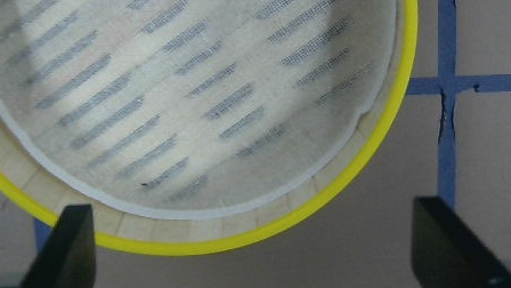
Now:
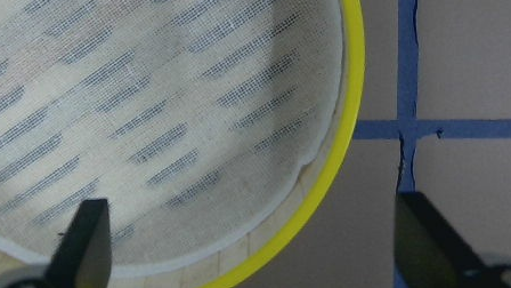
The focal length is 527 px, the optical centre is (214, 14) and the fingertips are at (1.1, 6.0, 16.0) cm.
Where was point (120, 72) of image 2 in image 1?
[195, 39]
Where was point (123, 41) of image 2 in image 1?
[198, 11]
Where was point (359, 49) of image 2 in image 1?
[413, 8]
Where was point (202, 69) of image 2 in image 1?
[268, 33]
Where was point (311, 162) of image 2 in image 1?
[369, 111]
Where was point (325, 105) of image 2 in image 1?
[379, 61]
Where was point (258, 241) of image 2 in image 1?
[324, 180]
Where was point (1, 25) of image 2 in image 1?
[90, 1]
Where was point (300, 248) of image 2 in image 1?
[362, 186]
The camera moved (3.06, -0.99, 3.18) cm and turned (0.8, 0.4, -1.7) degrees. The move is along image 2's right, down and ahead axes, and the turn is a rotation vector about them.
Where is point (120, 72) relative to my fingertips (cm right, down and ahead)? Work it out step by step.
In image 1: (195, 39)
Lens distortion: small
Without the rotation = (195, 39) rotated by (-0.8, -0.4, 1.7) degrees = (190, 46)
Disparity in x = 190 - 120 = 70 px
Pixels from centre = 190 - 214 = -24 px
Depth = (focal length * move right - pixels from centre * move ahead) / disparity = (527 * 3.06 - (-24) * 3.18) / 70 = (1612.62 - (-76.32)) / 70 = 1688.94 / 70 = 24.1 cm
Right of the camera = (x - centre x) * depth / focal length = (120 - 214) * 24.1 / 527 = -4.3 cm
Down from the camera = (y - centre y) * depth / focal length = (72 - 14) * 24.1 / 527 = 2.7 cm
From the fingertips = (right, down, depth) - fingertips = (-4.3, 2.7, 24.1) - (1.1, 6.0, 16.0) = (-5.4, -3.3, 8.1) cm
Would closing now pinch that exact spot? no
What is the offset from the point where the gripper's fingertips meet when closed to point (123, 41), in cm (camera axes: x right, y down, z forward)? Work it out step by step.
In image 1: (198, 11)
Lens distortion: small
Without the rotation = (198, 11) rotated by (-0.8, -0.4, 1.7) degrees = (194, 18)
Disparity in x = 194 - 123 = 71 px
Pixels from centre = 194 - 214 = -20 px
Depth = (focal length * move right - pixels from centre * move ahead) / disparity = (527 * 3.06 - (-20) * 3.18) / 71 = (1612.62 - (-63.6)) / 71 = 1676.22 / 71 = 23.6 cm
Right of the camera = (x - centre x) * depth / focal length = (123 - 214) * 23.6 / 527 = -4.1 cm
Down from the camera = (y - centre y) * depth / focal length = (41 - 14) * 23.6 / 527 = 1.2 cm
From the fingertips = (right, down, depth) - fingertips = (-4.1, 1.2, 23.6) - (1.1, 6.0, 16.0) = (-5.2, -4.8, 7.6) cm
Would closing now pinch that exact spot? no
